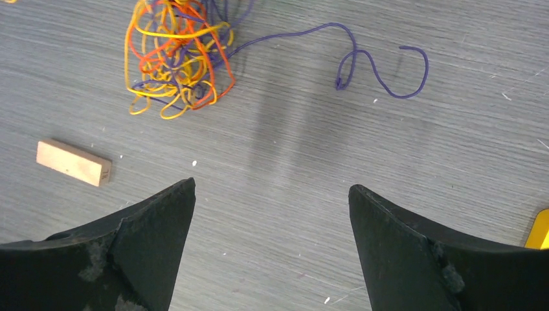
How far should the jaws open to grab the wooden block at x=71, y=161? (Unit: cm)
2.9cm.

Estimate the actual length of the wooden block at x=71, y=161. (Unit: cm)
7.8cm.

